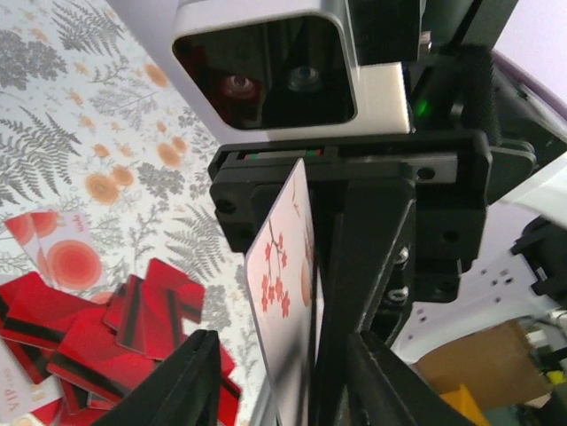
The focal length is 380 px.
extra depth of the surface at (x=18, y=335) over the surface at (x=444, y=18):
15 cm
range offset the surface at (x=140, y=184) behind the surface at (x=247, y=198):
36 cm
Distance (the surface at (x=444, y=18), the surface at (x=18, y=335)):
37 cm
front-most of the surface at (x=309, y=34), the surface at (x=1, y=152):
The surface at (x=309, y=34)
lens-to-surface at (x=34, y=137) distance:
41 cm
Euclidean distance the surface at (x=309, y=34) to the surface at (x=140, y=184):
46 cm
